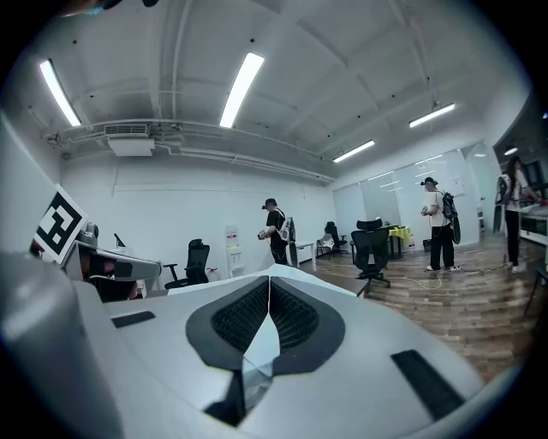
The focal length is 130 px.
- Work out how far the surface at x=331, y=135 is from the surface at x=216, y=165.
- 3.36m
- Is the surface at x=249, y=146 more than 5.8m from where the picture was taken? Reply YES or NO.
- NO
- Okay, the surface at x=297, y=234 versus the surface at x=244, y=123: which one's closer to the camera?
- the surface at x=244, y=123
- How far away does the surface at x=331, y=135 sit from the point where this was shot?
- 3.31m
- Between the surface at x=216, y=165 and the surface at x=253, y=172, which is at greater depth?
- the surface at x=253, y=172
- Quick one: depth of the surface at x=305, y=189?
- 4.21m
- What's the straight distance from the surface at x=244, y=123 over to the surface at x=253, y=172?
- 1.26m
